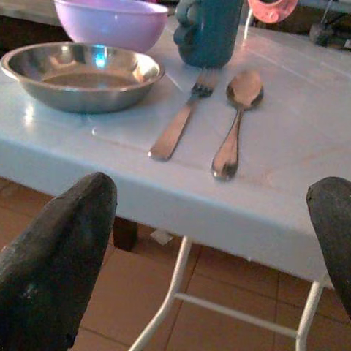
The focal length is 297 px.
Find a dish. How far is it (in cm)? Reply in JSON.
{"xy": [81, 73], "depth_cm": 30.4}
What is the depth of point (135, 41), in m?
0.352
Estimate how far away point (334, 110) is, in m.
0.315
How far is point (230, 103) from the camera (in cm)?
29.5
